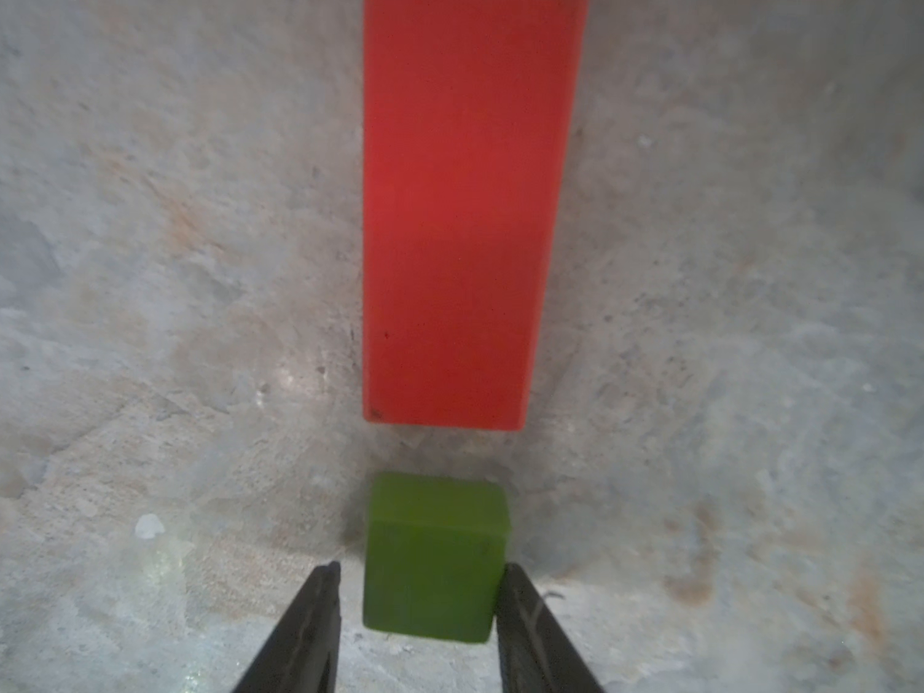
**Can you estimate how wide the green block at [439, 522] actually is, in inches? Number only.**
1.1

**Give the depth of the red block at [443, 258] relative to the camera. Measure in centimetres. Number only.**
6.4

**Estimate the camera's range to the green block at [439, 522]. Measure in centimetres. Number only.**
8.5

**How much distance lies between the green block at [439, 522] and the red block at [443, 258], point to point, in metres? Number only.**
0.051

